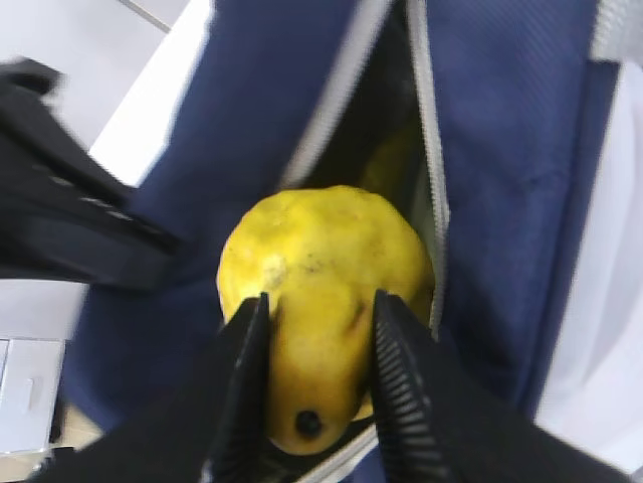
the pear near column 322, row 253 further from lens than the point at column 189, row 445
Yep.

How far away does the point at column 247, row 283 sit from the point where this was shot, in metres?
0.115 metres.

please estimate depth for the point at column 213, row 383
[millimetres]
80 millimetres.

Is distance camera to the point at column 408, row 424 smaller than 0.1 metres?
Yep.

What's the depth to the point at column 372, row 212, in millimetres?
128 millimetres.

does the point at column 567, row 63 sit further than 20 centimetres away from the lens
Nope.

